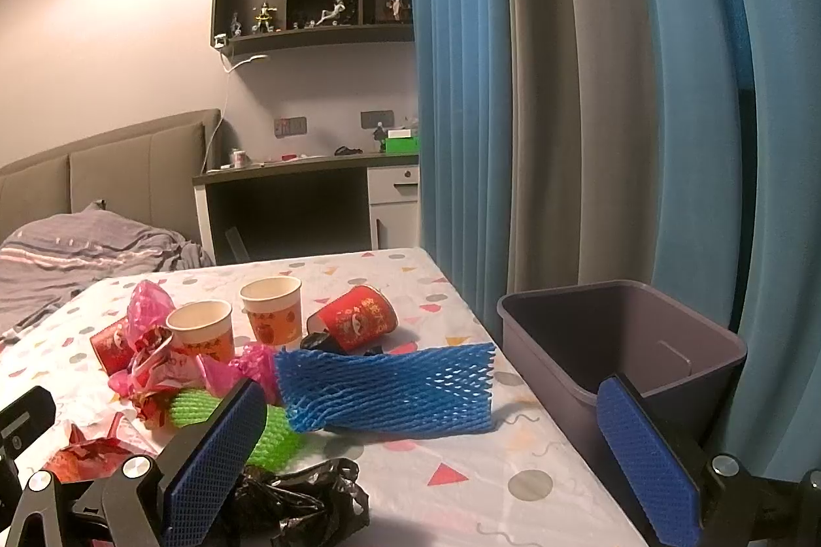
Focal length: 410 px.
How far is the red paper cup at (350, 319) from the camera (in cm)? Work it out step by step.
True size ≈ 6.4 cm
Endpoints: (338, 298), (365, 344)
Apparent size = √((365 - 338)² + (344 - 298)²) = 53 px
Depth = focal length · true size / apparent size = 410 · 6.4 / 53 = 49.5 cm
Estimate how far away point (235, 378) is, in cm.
33.5
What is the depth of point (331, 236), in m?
1.74
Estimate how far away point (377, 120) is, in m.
2.02
